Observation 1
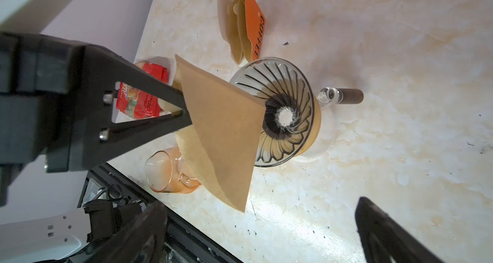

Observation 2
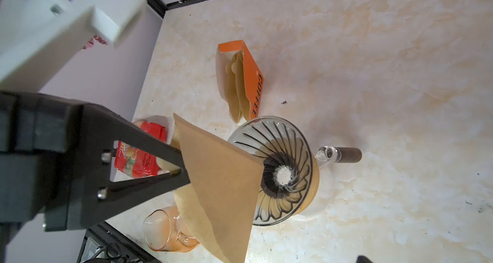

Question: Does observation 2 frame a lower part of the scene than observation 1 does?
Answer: no

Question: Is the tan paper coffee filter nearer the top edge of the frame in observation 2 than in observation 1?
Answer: no

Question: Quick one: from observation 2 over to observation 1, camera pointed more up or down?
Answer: down

